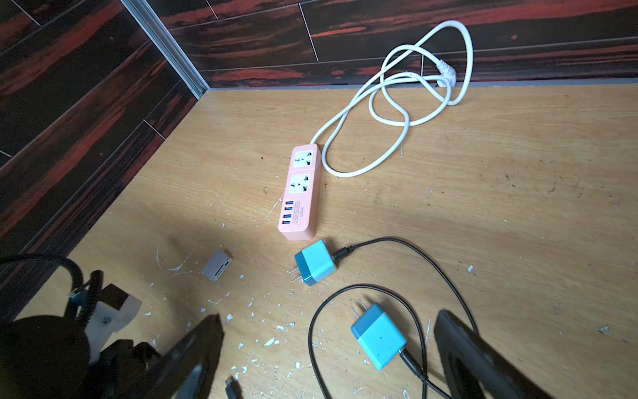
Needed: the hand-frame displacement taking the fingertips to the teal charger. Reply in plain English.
2.2 inches to the right, 5.4 inches down and 3.2 inches forward in the gripper frame.

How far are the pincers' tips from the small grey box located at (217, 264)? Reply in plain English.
12.3 inches, roughly.

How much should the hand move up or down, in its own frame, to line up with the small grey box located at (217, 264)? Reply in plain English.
The TCP, moving up or down in the gripper frame to center on the small grey box located at (217, 264), needs to go 6.3 inches down.

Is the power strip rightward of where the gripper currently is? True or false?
False

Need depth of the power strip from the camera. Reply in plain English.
Close to 13.8 inches.

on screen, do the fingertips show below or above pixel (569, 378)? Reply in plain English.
In the image, the fingertips are above pixel (569, 378).

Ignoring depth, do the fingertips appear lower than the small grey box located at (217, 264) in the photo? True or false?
True.

